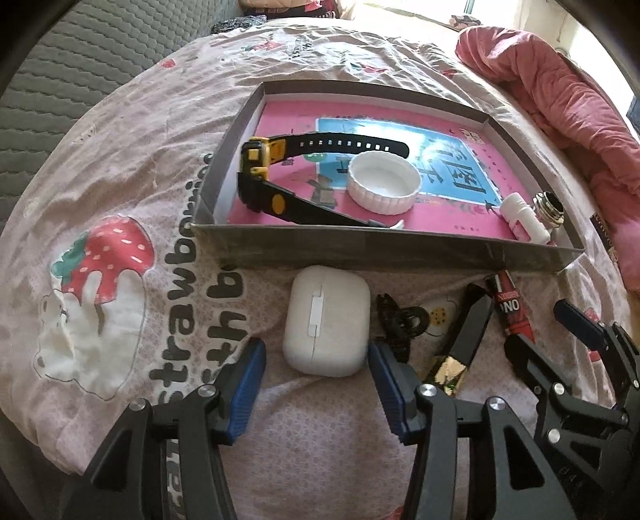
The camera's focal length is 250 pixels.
If the fingers spread to 100 mm, is the white earbud case near (x=326, y=320) narrow enough for them?
Yes.
Would a person carrying the black hair clip over to the yellow-and-black watch have to move it toward the right or the left side of the photo?
Left.
The white cap near (x=383, y=182) is the destination. Which way should the yellow-and-black watch be pushed: left or right?
Right.
